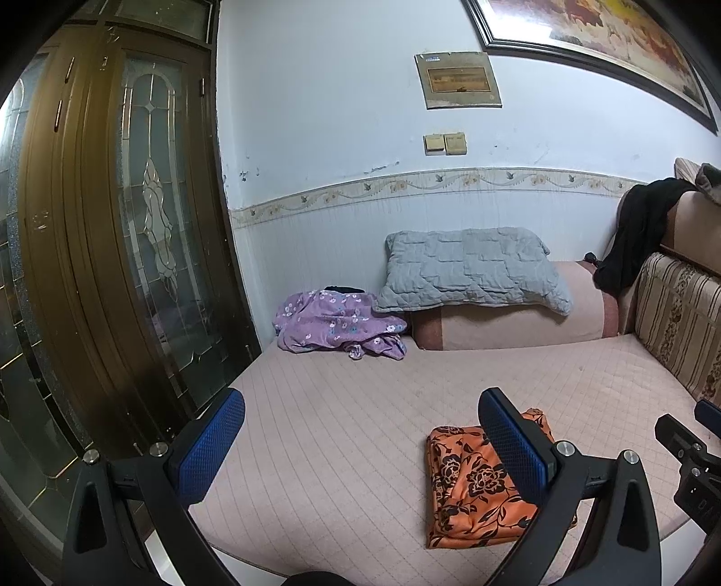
Prompt: how far away is the crumpled purple flowered garment at (335, 324) from pixel (303, 369)
Answer in a sentence.
Response: I'd say 18.5 cm.

Prompt: Point to the grey quilted pillow, then give the depth in centimetres.
Response: (469, 270), 78.0 cm

Prompt: Where in the image can you see a pink bolster?
Response: (508, 322)

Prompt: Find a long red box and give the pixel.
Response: I can't answer that: there isn't a long red box in the photo.

Prompt: the depth at pixel (168, 424)? Tell me briefly.
Response: 80.7 cm or so.

